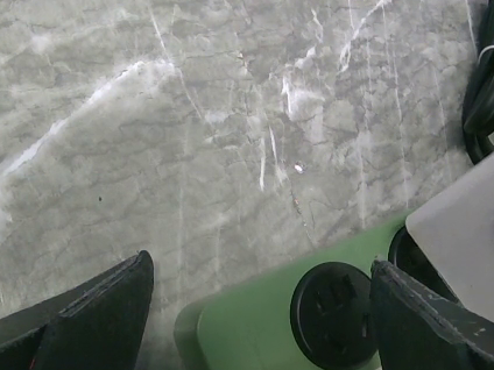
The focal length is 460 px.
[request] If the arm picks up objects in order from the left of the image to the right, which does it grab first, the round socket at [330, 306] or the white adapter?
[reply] the round socket
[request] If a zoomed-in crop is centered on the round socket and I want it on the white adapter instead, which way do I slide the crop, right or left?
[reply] right
